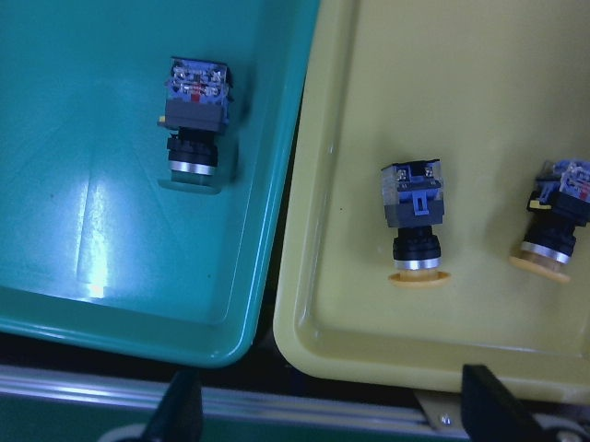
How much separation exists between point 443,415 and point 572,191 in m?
0.16

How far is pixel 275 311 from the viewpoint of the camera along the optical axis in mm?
270

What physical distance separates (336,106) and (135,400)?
0.21 metres

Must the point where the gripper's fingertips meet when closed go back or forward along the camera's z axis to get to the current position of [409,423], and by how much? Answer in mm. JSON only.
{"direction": "forward", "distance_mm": 90}

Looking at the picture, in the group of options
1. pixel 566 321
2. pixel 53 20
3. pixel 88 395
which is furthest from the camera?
pixel 566 321

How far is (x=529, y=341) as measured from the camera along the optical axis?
310 mm

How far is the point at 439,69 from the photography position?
27.9cm

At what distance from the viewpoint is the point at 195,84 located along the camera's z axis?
0.24 m

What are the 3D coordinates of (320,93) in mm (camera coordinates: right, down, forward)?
(14, -75, 251)

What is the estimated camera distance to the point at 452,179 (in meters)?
0.29

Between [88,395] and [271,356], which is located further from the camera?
[271,356]

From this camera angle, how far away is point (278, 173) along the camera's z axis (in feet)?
0.84

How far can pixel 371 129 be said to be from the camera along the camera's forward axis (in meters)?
0.28

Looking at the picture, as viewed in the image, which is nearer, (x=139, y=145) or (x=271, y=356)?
(x=139, y=145)

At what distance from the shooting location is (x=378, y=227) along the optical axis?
294 millimetres

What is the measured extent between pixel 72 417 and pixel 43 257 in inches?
4.27

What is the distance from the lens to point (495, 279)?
303 mm

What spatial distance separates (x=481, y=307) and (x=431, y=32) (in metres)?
0.19

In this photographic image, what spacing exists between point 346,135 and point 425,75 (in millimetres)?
65

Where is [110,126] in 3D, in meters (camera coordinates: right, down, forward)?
(-0.120, -0.061, 0.275)

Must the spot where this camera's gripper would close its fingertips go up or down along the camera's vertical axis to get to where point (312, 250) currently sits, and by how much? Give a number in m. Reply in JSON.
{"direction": "up", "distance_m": 0.038}

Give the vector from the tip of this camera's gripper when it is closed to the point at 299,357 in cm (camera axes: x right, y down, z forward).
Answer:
(-1.0, 3.0, 11.5)

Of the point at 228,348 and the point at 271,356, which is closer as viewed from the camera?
the point at 228,348

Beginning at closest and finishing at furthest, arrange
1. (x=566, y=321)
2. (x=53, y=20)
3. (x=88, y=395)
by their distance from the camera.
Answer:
(x=88, y=395)
(x=53, y=20)
(x=566, y=321)

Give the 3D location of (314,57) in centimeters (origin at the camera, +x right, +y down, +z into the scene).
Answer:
(1.0, -9.5, 24.8)

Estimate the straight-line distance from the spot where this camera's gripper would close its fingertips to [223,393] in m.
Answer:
0.12

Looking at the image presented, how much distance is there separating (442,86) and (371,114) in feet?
0.17
